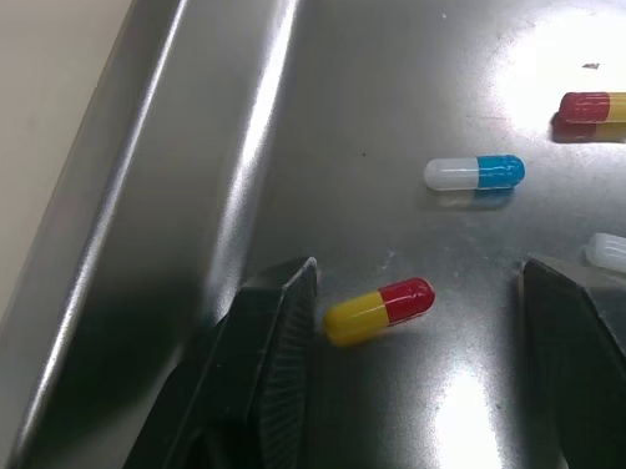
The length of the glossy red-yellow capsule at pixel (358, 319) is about 0.022 m.
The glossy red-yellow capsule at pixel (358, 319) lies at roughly 0.094 m from the camera.
